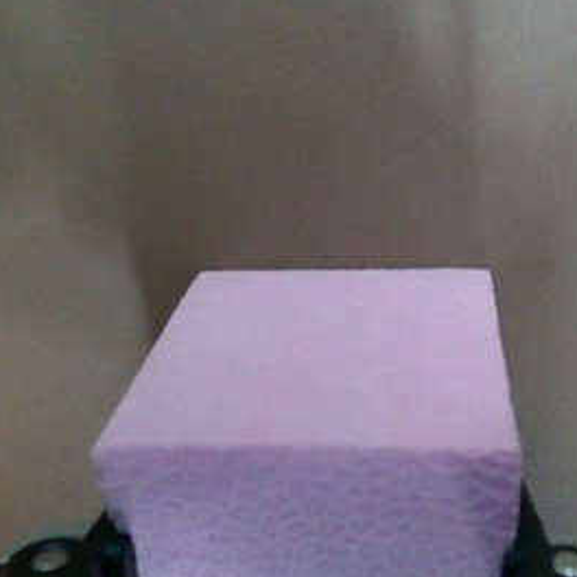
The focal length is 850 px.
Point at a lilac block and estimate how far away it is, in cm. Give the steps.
Pixel: (309, 451)
Edges: (106, 491), (519, 487)
Apparent size = √((519 - 106)² + (491 - 487)²) = 413 px
Physical size ≈ 5.7 cm
Depth = focal length · physical size / apparent size = 850 · 5.7 / 413 = 11.7 cm
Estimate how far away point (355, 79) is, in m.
0.16
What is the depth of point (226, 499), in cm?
11.7
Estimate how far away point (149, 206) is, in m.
0.17
